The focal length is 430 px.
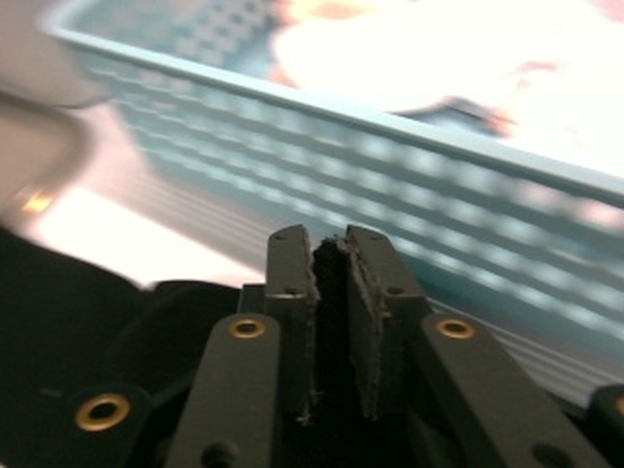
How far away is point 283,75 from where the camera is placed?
0.259 metres

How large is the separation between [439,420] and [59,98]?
0.283 m

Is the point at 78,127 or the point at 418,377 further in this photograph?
the point at 78,127

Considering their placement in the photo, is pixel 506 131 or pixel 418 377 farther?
pixel 506 131

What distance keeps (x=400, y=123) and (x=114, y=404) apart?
3.64 inches

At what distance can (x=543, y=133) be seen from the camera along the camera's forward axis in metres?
0.201

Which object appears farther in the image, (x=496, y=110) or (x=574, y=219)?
(x=496, y=110)

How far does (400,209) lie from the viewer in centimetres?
14.4

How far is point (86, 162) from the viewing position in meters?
0.233

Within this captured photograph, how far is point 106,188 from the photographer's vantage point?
0.722 ft

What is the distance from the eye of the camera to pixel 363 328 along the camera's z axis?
0.285 ft

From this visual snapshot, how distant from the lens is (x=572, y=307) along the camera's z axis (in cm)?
14.0

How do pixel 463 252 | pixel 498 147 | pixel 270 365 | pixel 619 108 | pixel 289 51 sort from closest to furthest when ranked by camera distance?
1. pixel 270 365
2. pixel 498 147
3. pixel 463 252
4. pixel 619 108
5. pixel 289 51

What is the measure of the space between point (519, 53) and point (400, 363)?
0.201 meters

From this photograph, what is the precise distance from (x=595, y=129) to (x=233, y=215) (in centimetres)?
16.9

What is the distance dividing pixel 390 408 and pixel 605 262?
77 mm

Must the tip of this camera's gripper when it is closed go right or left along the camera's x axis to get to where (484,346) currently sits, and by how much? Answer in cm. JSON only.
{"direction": "right", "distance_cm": 2.5}

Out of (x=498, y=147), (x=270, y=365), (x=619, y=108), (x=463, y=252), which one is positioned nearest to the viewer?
(x=270, y=365)

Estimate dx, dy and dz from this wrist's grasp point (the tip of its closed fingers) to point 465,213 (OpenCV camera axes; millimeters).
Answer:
(44, -13, 18)

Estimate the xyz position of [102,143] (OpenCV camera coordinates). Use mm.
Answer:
(-123, -53, 242)

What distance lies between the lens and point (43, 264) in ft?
0.622

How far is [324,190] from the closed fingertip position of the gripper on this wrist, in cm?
5.0

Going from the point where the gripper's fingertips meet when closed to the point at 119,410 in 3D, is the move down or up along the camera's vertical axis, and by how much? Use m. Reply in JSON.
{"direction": "down", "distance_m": 0.017}

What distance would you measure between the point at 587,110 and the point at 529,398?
189mm

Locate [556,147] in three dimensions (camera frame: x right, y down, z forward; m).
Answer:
(0.110, -0.039, 0.196)

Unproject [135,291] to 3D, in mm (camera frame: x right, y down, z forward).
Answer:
(-77, 25, 180)

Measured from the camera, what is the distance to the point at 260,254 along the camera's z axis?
0.624ft
